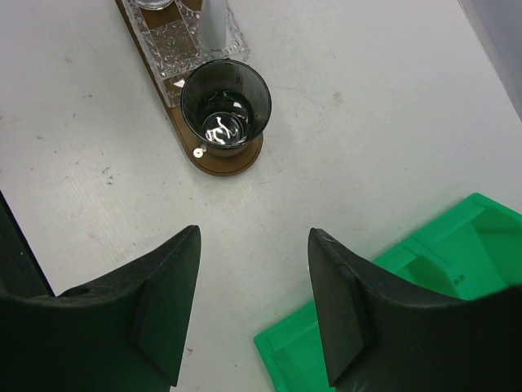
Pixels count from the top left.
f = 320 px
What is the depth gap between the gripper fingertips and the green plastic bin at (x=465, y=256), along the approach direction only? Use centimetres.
About 14.6 centimetres, forward only.
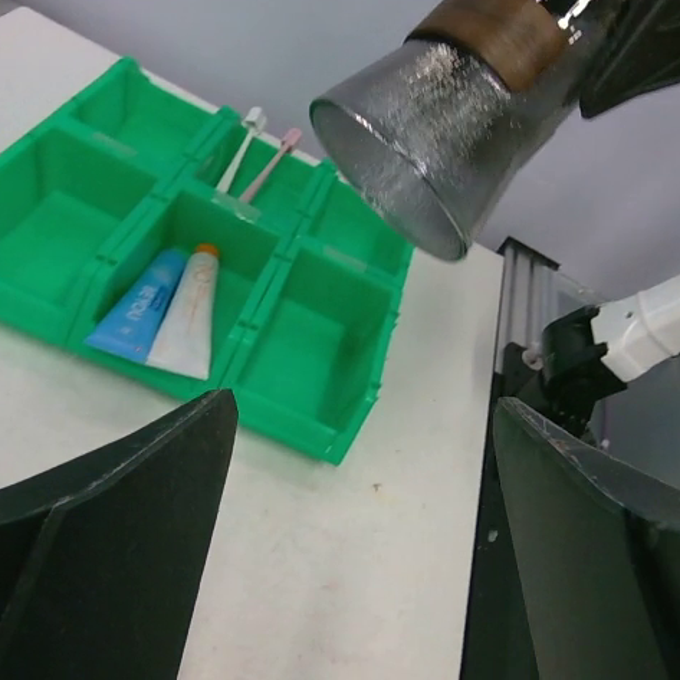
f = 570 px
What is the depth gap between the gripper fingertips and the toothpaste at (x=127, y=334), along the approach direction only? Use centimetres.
About 19.8 centimetres, forward only.
